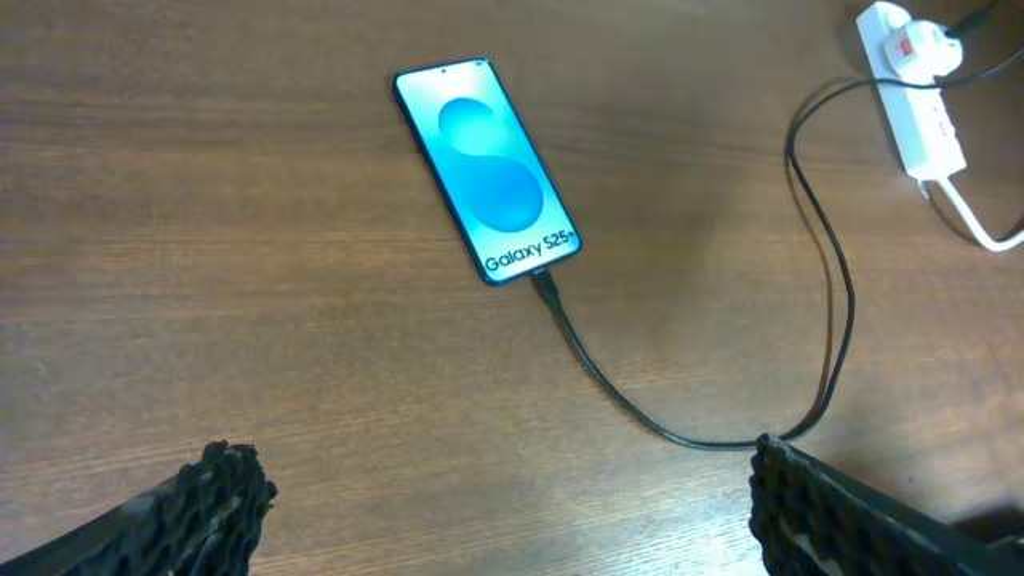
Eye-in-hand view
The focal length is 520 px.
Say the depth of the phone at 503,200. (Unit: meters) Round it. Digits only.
0.34
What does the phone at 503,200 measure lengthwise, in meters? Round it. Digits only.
0.16
